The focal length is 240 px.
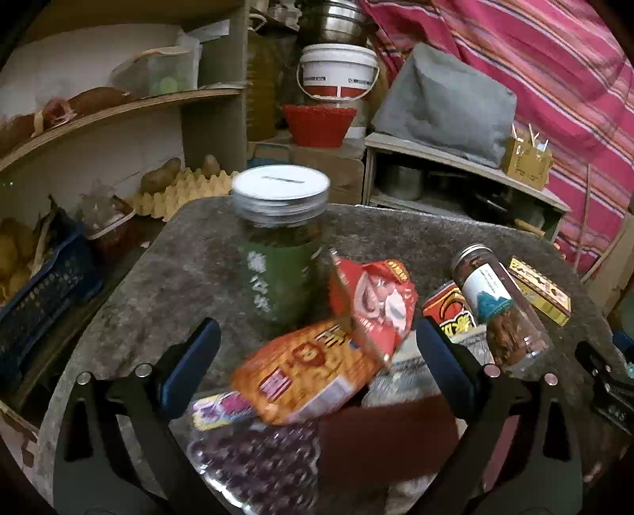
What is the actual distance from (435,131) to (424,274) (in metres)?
0.65

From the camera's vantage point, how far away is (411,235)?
31.9 cm

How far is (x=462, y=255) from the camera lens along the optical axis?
0.24 meters

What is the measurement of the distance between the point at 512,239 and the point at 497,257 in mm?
95

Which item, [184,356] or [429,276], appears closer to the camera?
[184,356]

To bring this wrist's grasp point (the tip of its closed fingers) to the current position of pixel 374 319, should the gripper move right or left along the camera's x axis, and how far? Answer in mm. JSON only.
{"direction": "right", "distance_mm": 35}

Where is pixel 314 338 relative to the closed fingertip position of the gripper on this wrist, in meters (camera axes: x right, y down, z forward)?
(-0.001, 0.022, 0.023)

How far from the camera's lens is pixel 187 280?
0.24 meters

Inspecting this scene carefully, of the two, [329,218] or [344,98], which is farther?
[344,98]

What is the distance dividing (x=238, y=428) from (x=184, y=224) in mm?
296

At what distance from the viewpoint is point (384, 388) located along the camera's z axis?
0.14 meters

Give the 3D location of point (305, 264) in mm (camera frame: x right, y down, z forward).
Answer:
(-7, 8, 154)

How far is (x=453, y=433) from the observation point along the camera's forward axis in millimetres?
98

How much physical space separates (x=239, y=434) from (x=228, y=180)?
0.65 m

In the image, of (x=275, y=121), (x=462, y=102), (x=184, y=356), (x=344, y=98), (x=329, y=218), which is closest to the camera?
(x=184, y=356)

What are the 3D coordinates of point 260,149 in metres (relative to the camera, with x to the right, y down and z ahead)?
(-0.167, -0.306, 0.670)

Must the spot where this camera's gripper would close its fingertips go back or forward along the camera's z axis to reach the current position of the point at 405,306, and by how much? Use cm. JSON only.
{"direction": "forward", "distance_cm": 4.6}

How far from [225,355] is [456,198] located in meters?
0.97

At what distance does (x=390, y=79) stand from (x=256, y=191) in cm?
106.8

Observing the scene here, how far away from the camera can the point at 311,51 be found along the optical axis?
0.67 metres

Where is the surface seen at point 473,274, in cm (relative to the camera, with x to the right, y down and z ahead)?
(16.0, 2.3, 21.3)

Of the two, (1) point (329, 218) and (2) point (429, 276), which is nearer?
(2) point (429, 276)

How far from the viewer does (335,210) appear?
0.36m

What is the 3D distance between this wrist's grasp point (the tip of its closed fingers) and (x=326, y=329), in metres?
0.04

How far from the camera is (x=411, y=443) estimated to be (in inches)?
4.01

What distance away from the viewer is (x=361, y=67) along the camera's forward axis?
2.229 ft

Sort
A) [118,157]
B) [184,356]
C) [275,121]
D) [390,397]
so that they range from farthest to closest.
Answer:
[275,121] > [118,157] > [390,397] > [184,356]
